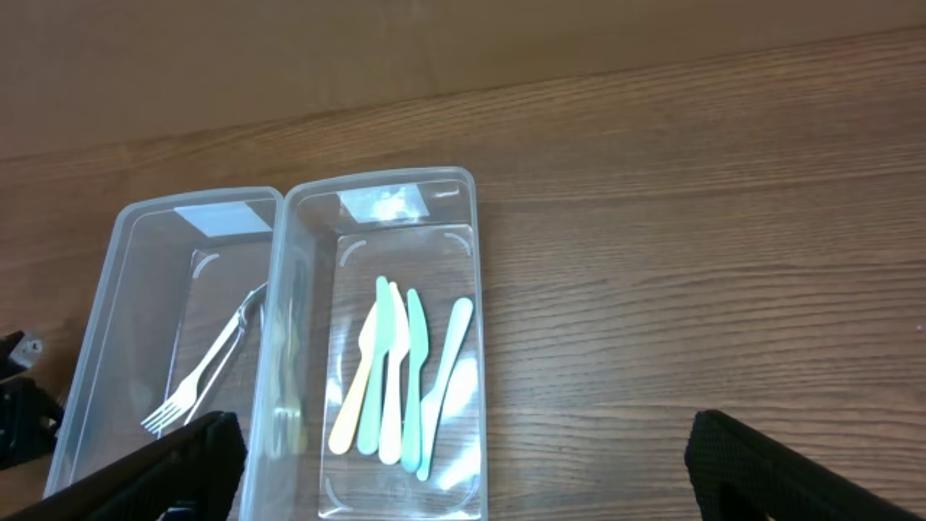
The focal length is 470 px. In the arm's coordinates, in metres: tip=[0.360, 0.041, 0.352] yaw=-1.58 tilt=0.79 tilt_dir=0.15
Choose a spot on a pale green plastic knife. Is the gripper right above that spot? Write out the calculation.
Pale green plastic knife: pixel (371, 414)
Spot straight below the gripper: (522, 432)
Error right in the picture ~ -0.145 m
Error up in the picture ~ 0.015 m
Picture right, in the arm's axes = (cos(yaw), sin(yaw)) = (cos(-1.58), sin(-1.58)) = (-0.009, -1.000)
Picture up, in the arm's axes = (-sin(yaw), cos(yaw)) = (1.000, -0.009)
Move = error right * picture right + error up * picture up = -0.145 * (-0.009, -1.000) + 0.015 * (1.000, -0.009) = (0.016, 0.145) m
New position = tip + move = (0.360, 0.041) + (0.016, 0.145) = (0.376, 0.186) m
Length of the move = sqrt(0.016**2 + 0.145**2) = 0.146 m
Lined up (within 0.02 m)? 0.146 >= 0.02, so no
